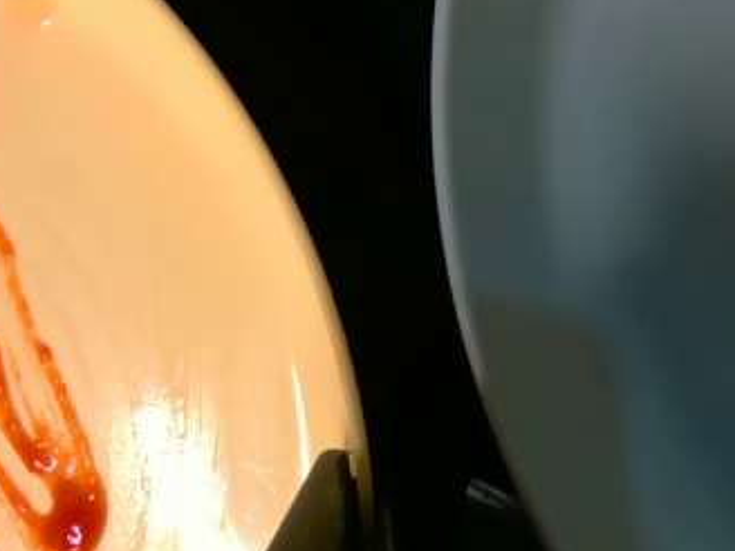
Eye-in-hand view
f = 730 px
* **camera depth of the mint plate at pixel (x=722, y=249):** 3.0 inches
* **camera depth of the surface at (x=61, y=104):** 4.4 inches
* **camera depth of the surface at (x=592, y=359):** 3.2 inches
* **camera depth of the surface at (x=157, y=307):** 4.3 inches
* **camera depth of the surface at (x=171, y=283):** 4.3 inches
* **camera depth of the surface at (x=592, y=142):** 3.0 inches
